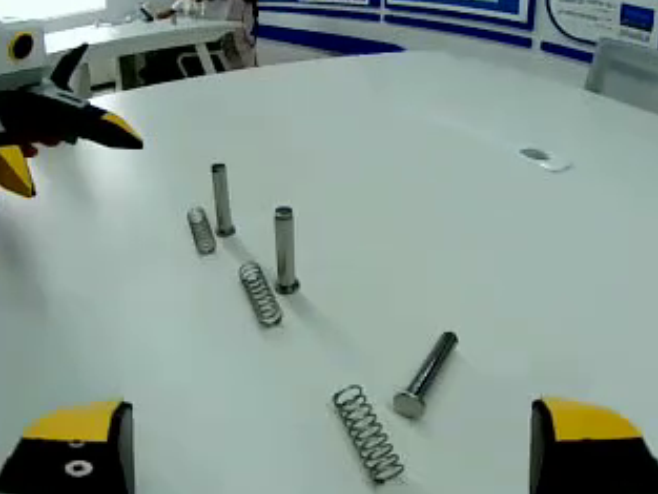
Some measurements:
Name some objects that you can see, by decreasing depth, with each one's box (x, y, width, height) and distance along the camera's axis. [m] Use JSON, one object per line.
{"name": "white desk", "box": [46, 17, 187, 59], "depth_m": 1.936}
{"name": "metal pin", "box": [212, 164, 23, 74], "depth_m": 0.345}
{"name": "metal spring", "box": [187, 206, 30, 48], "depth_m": 0.329}
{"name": "metal pin", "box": [275, 206, 26, 88], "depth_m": 0.282}
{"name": "metal spring", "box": [240, 261, 42, 65], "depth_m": 0.280}
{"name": "metal pin", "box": [393, 332, 65, 88], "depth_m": 0.196}
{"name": "metal spring", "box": [332, 385, 72, 101], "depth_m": 0.170}

